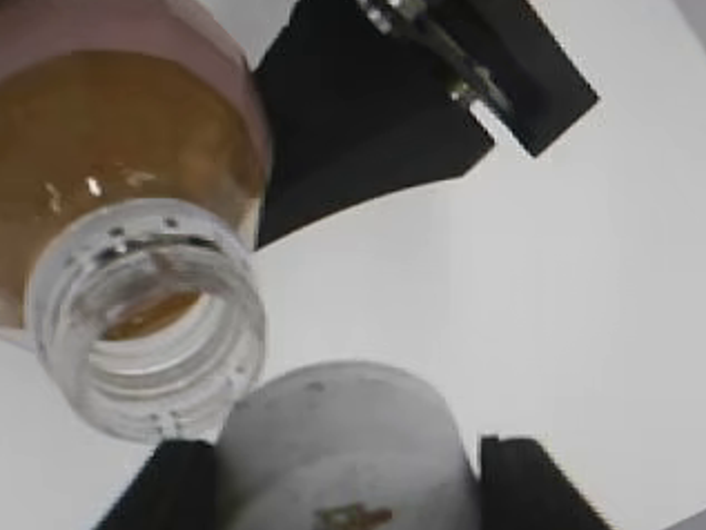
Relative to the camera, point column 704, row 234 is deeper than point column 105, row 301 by 34.7 cm.
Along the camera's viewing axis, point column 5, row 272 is 15.5 cm out.
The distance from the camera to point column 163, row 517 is 9.8 cm.
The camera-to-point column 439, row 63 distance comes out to 19.4 cm.
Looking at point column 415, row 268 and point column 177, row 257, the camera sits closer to point column 177, row 257.
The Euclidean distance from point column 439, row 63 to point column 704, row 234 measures 31.8 cm.
